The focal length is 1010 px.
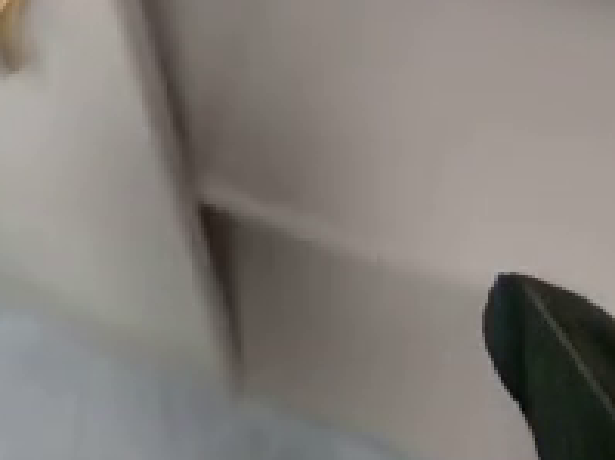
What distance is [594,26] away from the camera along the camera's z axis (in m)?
0.571

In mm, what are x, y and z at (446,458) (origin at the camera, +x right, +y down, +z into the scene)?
(96, 165, 767)

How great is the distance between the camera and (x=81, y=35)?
1.216 feet

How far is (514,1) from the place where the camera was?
569 mm

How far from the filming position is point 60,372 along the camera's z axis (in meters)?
0.944

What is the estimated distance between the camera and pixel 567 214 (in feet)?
1.798

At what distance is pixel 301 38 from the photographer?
0.569 metres

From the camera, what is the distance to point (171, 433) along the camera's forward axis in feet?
2.988

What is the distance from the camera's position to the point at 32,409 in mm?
938

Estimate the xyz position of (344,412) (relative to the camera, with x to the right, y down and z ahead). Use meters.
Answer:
(0.026, 0.138, 0.786)

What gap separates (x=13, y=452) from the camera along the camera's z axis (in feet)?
3.027
